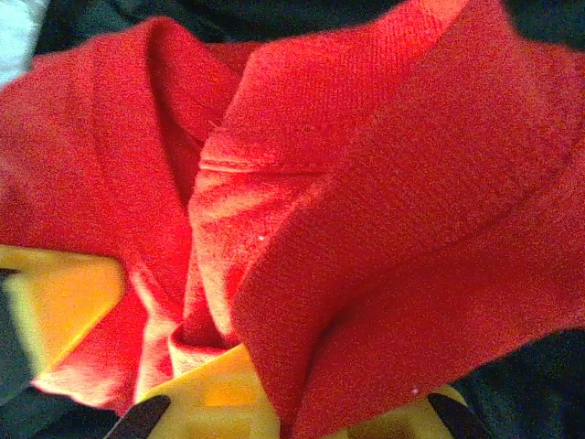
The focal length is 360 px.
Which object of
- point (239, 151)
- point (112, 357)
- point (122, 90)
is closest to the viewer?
point (239, 151)

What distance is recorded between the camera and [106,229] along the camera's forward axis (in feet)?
0.403

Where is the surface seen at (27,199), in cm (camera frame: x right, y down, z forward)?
(-9.0, -0.7, 12.0)

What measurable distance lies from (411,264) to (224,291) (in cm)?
4.7

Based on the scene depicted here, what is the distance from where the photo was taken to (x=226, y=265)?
0.090 m

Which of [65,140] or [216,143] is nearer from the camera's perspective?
[216,143]

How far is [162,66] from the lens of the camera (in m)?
0.119

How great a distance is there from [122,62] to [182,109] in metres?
0.025

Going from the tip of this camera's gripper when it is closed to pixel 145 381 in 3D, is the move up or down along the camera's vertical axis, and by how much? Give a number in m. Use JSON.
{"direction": "down", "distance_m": 0.024}

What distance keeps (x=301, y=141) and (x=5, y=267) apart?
0.297 feet

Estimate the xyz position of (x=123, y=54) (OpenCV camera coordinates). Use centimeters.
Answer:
(-5.6, -5.4, 11.6)

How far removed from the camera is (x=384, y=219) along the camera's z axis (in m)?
0.068

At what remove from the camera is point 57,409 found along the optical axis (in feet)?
0.753

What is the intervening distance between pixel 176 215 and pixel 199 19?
0.178 metres

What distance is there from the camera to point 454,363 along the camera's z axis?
2.42 inches

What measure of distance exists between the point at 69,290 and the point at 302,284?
84 mm

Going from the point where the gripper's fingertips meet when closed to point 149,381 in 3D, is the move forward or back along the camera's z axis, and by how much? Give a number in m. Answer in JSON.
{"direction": "forward", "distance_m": 0.036}

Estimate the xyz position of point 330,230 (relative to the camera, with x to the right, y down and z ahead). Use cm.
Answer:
(0.7, 0.2, 6.8)

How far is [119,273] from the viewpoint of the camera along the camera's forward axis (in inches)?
5.03

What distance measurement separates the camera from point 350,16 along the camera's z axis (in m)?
0.203

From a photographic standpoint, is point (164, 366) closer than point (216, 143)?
No

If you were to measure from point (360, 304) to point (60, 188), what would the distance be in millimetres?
108

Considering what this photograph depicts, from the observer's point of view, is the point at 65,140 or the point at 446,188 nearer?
the point at 446,188

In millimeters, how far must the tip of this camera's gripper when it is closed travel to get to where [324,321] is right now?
28

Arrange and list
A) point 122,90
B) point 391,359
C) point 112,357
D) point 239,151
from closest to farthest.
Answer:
point 391,359, point 239,151, point 122,90, point 112,357

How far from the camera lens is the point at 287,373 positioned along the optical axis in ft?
0.232

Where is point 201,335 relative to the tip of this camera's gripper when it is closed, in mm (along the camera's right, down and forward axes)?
(-28, -2, 11)
